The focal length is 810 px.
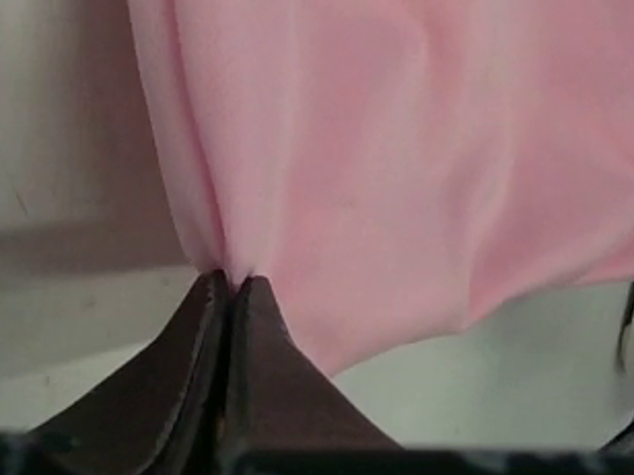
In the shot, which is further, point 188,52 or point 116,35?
point 116,35

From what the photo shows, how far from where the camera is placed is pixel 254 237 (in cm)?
15.8

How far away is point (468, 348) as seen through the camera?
379 mm

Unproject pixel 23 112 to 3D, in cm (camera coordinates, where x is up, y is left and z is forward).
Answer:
(2.5, 5.9, 15.9)

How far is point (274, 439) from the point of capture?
0.250ft

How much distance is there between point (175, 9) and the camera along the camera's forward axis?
5.91 inches

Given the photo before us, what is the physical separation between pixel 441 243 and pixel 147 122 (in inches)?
3.60

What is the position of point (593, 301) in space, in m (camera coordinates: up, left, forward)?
(-0.040, -0.174, 0.525)

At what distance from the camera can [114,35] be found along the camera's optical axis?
17.1 cm

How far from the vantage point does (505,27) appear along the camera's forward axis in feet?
0.842

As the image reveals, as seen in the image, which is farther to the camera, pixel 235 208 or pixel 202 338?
pixel 235 208

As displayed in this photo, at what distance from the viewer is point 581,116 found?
0.284 meters

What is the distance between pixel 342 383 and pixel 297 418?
0.215 meters

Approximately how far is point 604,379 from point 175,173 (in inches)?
20.40

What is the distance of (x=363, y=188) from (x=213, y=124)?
0.208 feet

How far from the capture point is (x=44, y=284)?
0.575 feet

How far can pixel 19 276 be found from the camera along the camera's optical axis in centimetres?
16.9

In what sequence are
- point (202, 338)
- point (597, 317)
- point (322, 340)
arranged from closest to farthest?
point (202, 338) < point (322, 340) < point (597, 317)

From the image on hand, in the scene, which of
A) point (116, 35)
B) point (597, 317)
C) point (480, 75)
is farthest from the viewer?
point (597, 317)

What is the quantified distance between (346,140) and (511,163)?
3.41 inches

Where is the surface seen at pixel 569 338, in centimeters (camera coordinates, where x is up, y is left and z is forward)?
(-6.1, -15.3, 50.5)

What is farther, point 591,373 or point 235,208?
point 591,373

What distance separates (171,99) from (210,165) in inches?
0.58
